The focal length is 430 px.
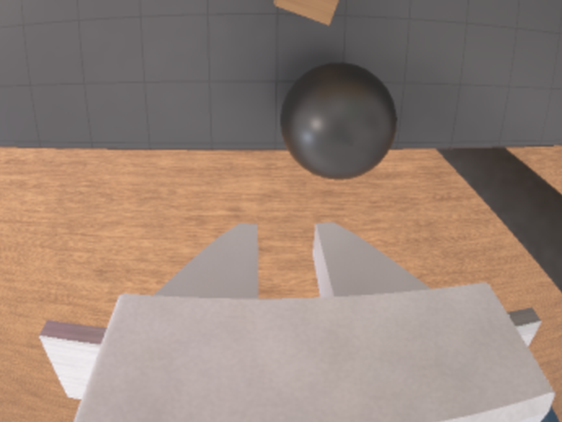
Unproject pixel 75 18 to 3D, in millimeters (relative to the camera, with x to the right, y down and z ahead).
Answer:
(-110, -99, 190)

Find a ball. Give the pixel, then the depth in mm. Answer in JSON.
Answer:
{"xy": [338, 121], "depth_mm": 173}

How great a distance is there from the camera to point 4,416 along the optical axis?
67.51 inches

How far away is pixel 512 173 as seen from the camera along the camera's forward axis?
56.5cm

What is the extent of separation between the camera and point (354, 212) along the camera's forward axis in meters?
1.127

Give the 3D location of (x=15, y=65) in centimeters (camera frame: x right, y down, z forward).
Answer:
(-15.3, -7.8, 20.0)

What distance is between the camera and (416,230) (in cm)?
117.5

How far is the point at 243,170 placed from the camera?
104.1cm

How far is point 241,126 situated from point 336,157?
0.229 feet

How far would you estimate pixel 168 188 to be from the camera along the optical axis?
3.463ft

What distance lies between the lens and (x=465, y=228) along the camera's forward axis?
1.190 metres

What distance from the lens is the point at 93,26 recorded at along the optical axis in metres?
0.193
